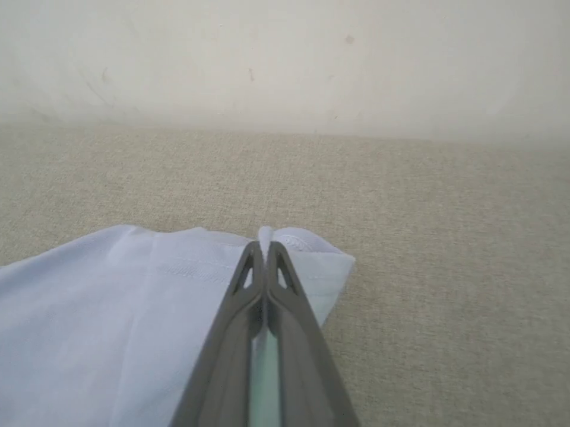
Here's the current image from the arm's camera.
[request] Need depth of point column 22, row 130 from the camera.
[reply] 36.1 cm
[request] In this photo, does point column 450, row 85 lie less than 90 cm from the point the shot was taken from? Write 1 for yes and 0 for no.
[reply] 1
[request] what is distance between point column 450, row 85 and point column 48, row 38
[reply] 55.0 cm
